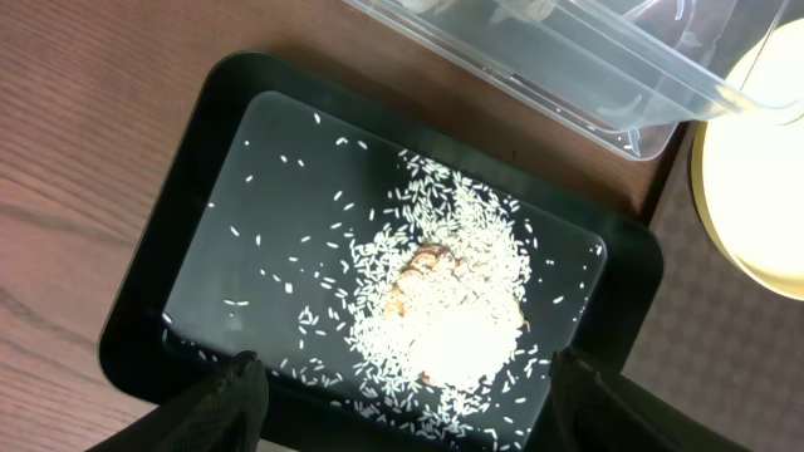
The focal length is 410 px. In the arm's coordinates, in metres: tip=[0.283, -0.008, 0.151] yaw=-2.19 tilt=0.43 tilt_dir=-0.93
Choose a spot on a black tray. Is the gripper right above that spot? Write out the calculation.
Black tray: pixel (152, 365)
Spot straight below the gripper: (367, 269)
Error right in the image: about -0.122 m
Error up in the image: about -0.054 m
Image right, in the arm's axes = (cos(yaw), sin(yaw)) = (cos(-2.19), sin(-2.19)) = (-0.580, -0.814)
Image up, in the arm's axes = (-sin(yaw), cos(yaw)) = (0.814, -0.580)
Move = error right * image right + error up * image up = -0.122 * (-0.580, -0.814) + (-0.054) * (0.814, -0.580) = (0.027, 0.131) m
Goal = tip + move = (0.283, -0.008) + (0.027, 0.131) = (0.310, 0.123) m
Length of the move = sqrt(0.027^2 + 0.131^2) = 0.134 m
Lined up (within 0.02 m)? 0.134 >= 0.02, so no
